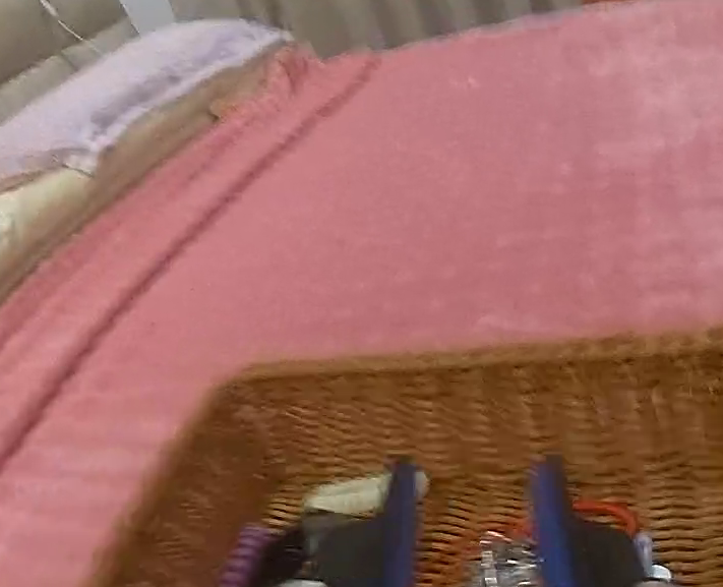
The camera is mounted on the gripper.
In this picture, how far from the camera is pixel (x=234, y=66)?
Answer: 1.224 metres
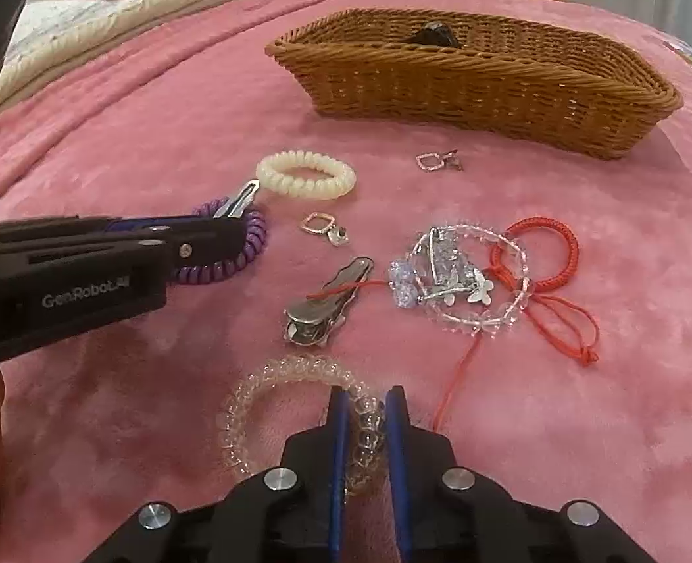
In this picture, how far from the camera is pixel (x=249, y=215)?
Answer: 0.197 metres
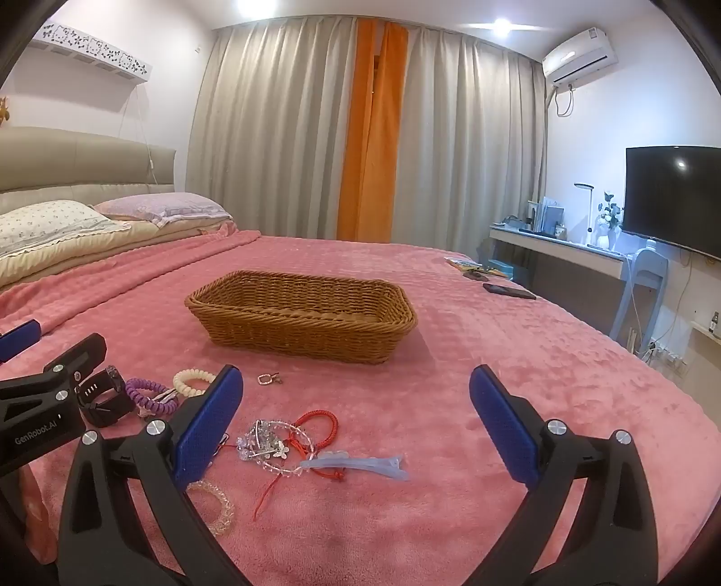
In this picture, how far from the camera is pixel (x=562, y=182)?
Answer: 1.722 metres
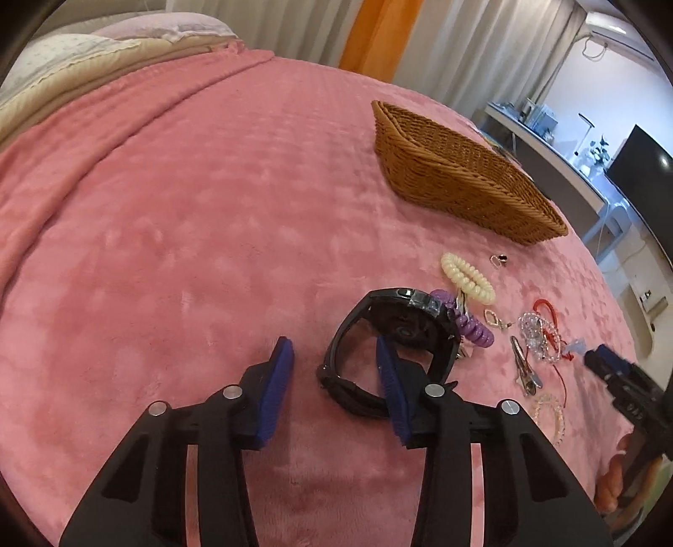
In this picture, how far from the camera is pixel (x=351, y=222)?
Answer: 0.199 metres
